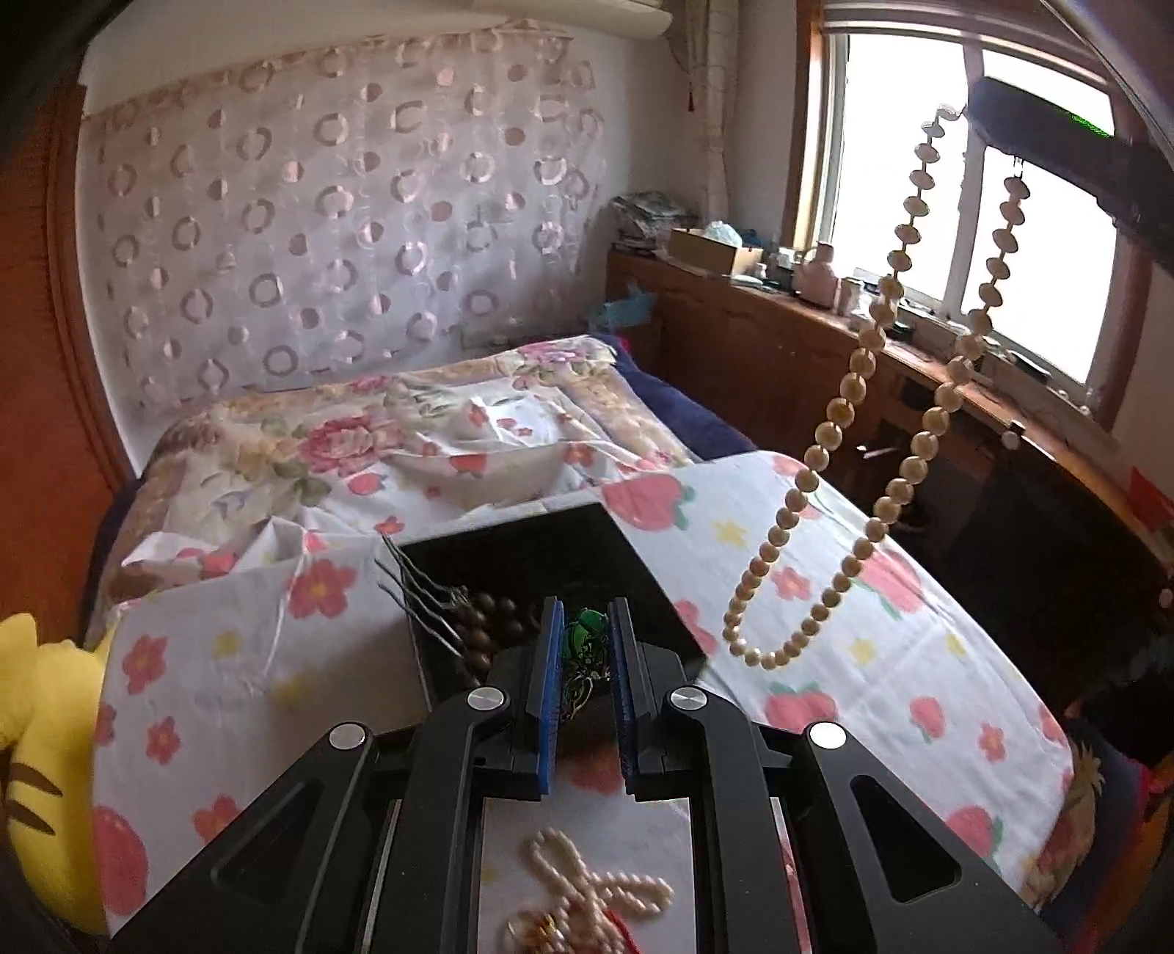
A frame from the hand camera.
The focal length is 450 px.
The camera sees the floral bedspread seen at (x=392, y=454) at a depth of eight hundred fifty-seven millimetres.
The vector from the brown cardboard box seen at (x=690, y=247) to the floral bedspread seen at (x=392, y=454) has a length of one thousand four hundred ten millimetres.
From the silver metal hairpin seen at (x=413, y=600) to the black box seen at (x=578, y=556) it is one hundred nine millimetres.
